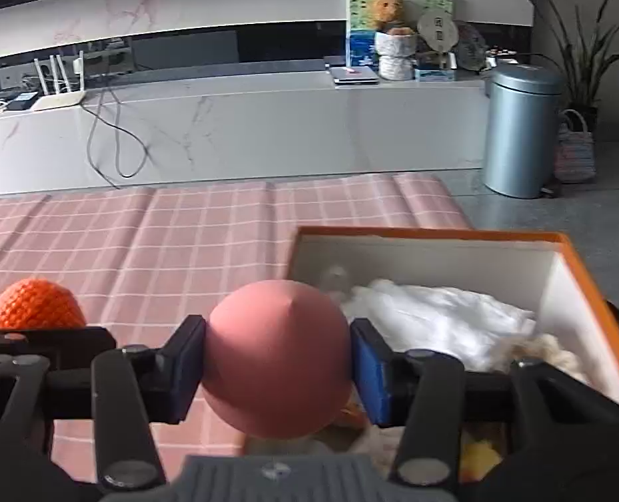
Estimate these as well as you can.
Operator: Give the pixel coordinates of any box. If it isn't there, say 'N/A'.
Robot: (x=570, y=295)
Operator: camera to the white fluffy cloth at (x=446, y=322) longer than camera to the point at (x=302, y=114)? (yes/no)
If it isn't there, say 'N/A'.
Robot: no
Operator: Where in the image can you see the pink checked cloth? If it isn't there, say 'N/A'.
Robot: (x=127, y=249)
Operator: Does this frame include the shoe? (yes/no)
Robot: no
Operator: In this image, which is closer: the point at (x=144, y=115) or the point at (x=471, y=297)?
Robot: the point at (x=471, y=297)
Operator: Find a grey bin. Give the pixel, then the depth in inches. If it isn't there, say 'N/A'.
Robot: (x=520, y=128), 56.0 inches
